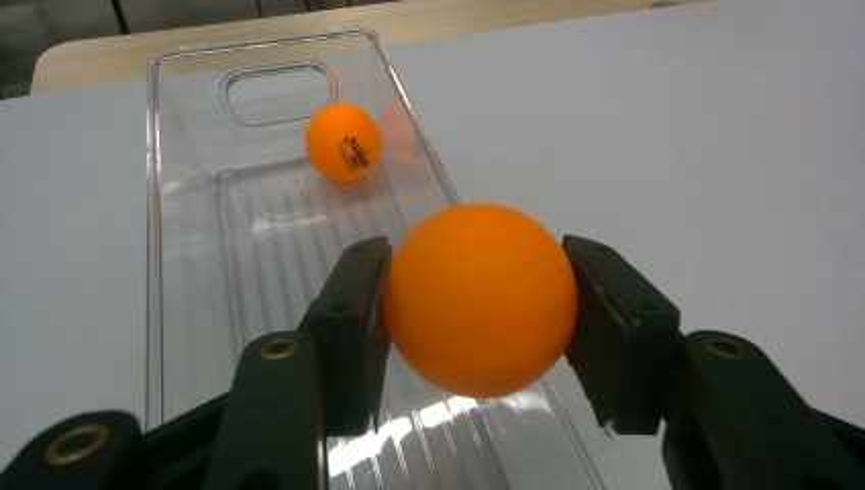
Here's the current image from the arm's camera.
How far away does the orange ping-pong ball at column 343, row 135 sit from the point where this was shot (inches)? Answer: It's roughly 8.5 in from the lens.
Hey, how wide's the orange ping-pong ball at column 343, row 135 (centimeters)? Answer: 3.7 cm
